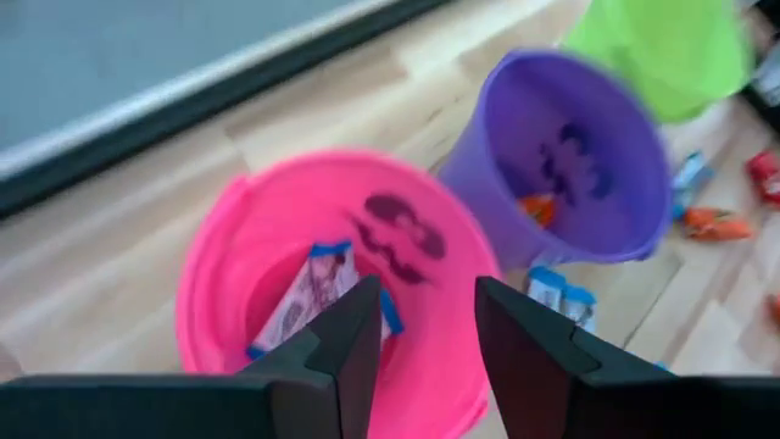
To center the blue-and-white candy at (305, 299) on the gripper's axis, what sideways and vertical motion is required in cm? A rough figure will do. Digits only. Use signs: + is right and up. (-7, -8)
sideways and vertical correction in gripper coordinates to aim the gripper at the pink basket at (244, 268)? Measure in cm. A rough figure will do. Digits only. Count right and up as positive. (-10, -5)
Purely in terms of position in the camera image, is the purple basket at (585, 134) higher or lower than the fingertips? higher
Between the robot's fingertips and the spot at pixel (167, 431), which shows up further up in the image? the robot's fingertips
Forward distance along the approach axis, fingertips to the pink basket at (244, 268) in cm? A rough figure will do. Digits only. 11
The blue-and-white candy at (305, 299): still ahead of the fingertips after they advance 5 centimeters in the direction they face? yes
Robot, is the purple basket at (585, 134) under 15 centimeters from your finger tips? no
